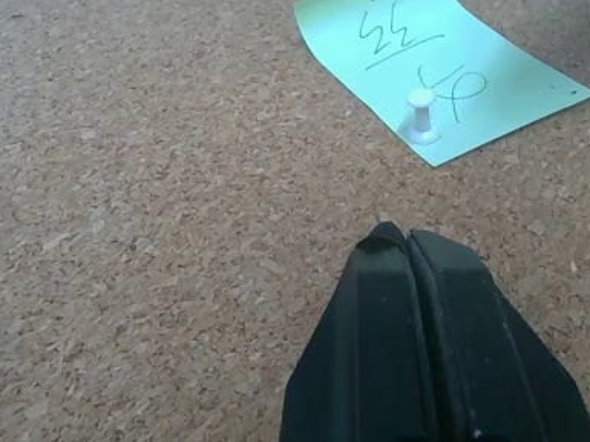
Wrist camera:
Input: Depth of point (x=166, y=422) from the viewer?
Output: 9.7 centimeters from the camera.
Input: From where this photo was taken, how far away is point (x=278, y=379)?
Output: Its depth is about 10.0 centimeters.
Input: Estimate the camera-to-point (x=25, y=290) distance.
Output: 12.0 centimeters from the camera.
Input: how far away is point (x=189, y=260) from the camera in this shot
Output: It's about 12.1 centimeters away.
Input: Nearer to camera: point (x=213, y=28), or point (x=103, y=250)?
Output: Point (x=103, y=250), by the look of it.
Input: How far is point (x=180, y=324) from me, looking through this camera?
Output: The depth is 11.0 centimeters.
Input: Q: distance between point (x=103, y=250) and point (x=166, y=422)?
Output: I get 4.2 centimeters.
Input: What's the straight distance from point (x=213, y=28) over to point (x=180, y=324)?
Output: approx 11.1 centimeters
